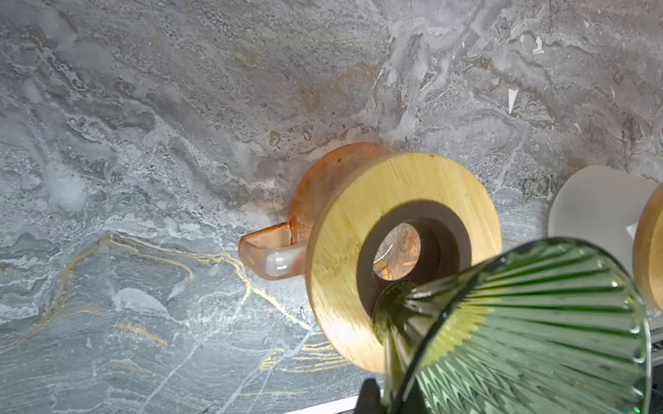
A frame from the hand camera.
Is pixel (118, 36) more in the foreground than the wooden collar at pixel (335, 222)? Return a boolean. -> False
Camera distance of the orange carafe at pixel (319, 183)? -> Around 23.1 cm.
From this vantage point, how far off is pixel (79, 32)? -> Around 20.8 cm.
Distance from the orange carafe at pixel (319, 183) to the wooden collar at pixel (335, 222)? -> Around 8.1 cm.
